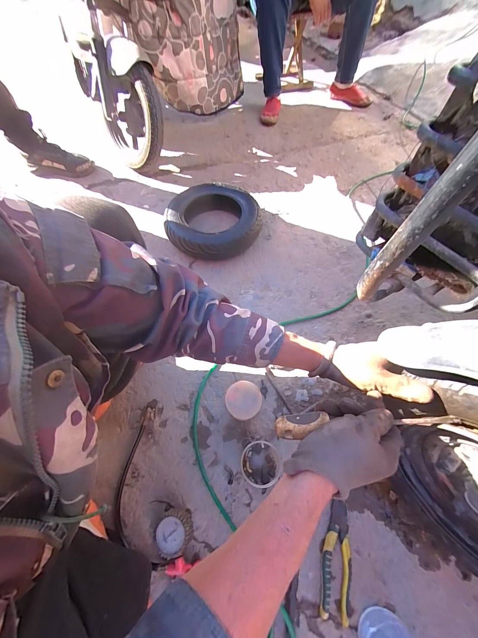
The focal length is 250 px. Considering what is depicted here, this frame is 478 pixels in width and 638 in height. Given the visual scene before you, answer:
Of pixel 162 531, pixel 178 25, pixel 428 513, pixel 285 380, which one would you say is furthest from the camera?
pixel 178 25

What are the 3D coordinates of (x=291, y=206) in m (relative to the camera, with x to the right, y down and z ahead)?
(0.204, -0.435, 0.948)

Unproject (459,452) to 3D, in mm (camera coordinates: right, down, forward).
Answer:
(290, 175, 323)

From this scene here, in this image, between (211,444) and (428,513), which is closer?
(428,513)

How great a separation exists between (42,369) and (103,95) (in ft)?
3.597

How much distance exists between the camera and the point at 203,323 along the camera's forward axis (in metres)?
0.356

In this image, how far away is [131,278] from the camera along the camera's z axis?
10.56 inches

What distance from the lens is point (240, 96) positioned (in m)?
1.202

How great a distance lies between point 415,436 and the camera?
0.368 meters

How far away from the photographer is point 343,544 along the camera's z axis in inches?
18.44

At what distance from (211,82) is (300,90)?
0.551m

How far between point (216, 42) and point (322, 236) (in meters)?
0.882

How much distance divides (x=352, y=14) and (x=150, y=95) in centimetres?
86.8

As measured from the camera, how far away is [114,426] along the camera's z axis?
23.24 inches

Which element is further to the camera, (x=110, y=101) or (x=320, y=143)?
(x=320, y=143)

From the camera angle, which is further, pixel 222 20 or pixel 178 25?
pixel 222 20

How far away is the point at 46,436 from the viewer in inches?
6.99

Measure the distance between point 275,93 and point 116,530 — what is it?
1.644 metres

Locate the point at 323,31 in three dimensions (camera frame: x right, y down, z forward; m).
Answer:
(0.474, -1.609, 1.377)

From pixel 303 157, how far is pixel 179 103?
0.586 metres

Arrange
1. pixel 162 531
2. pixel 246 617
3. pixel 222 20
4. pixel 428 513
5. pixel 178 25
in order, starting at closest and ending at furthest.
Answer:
pixel 246 617 → pixel 428 513 → pixel 162 531 → pixel 178 25 → pixel 222 20

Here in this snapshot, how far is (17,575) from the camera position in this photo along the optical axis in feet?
0.566

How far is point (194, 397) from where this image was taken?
62.0 cm
